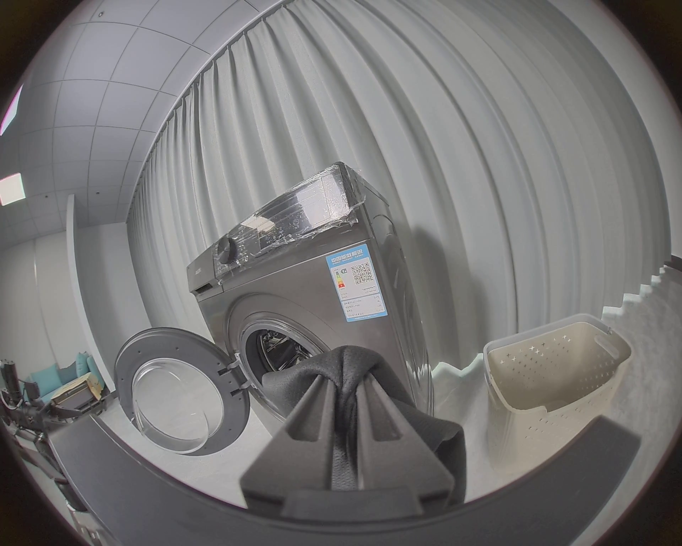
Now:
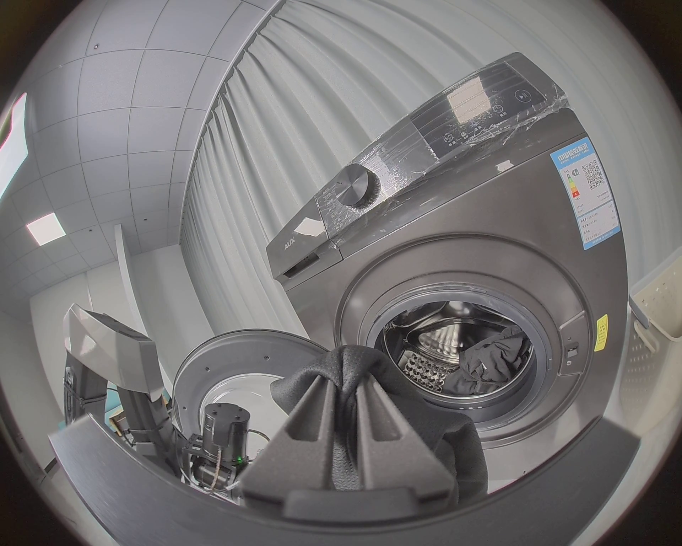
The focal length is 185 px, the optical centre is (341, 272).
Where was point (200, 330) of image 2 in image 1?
[136, 316]
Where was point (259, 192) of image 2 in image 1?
[204, 196]
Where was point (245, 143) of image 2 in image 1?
[201, 145]
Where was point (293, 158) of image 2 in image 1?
[236, 173]
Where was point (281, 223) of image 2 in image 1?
[218, 230]
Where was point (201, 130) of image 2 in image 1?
[168, 115]
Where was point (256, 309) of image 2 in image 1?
[190, 304]
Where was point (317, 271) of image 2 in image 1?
[212, 294]
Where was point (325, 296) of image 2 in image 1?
[218, 312]
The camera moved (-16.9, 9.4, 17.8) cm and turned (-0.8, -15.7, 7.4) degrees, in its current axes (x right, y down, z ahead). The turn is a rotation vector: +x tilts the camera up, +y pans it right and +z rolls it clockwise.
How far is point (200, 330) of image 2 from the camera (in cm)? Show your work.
Match in image 1: (136, 316)
Lens distortion: too large to triangulate
Estimated depth ≈ 298.6 cm
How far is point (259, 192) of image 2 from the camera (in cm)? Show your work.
Match in image 1: (204, 196)
Lens distortion: too large to triangulate
Estimated depth ≈ 117.9 cm
